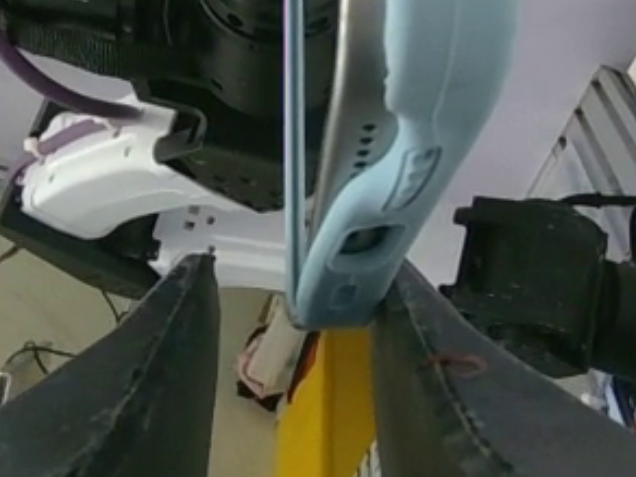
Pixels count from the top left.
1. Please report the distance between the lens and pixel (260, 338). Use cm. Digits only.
352.3
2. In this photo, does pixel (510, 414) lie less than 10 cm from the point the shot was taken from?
Yep
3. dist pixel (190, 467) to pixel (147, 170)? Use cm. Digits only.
35.0
